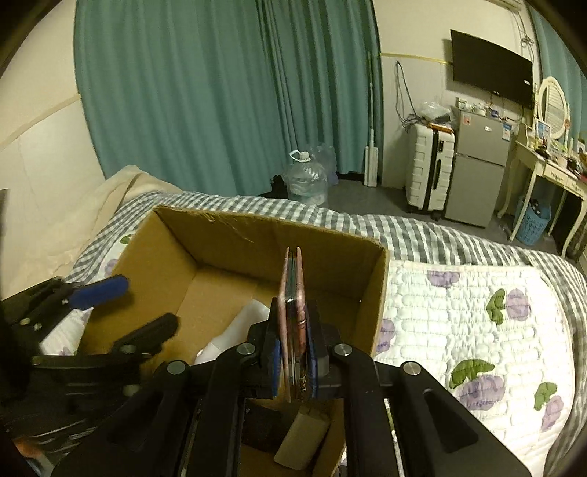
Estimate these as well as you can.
Judge whether the surface at 254,275 lies more than 20 inches away from the camera. Return a boolean.
False
How far is the surface at 259,428 from me, looking through this camera?
6 inches.
From this vantage point, how far off is the surface at 269,130?
70 inches.
Guess how far the surface at 354,108 is from the lens.
63 inches.
I want to know how far the surface at 316,57 is from the camera.
55 inches.
